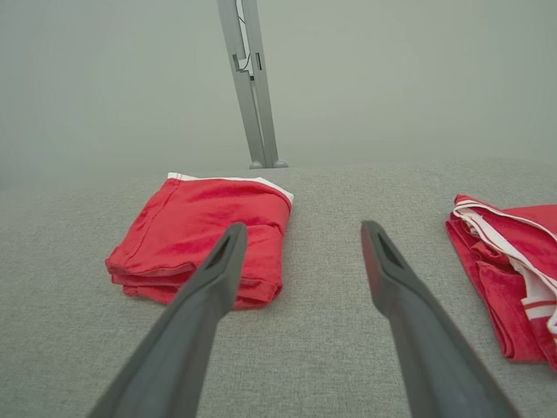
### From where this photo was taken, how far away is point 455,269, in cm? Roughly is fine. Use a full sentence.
The range from the camera to point 455,269 is 25 cm.

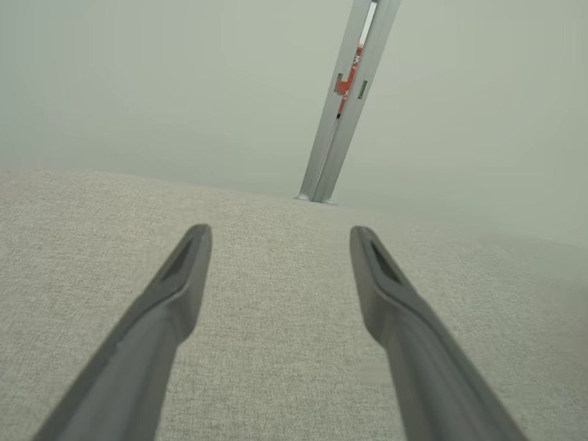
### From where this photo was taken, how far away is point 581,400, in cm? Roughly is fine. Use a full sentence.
The range from the camera to point 581,400 is 27 cm.

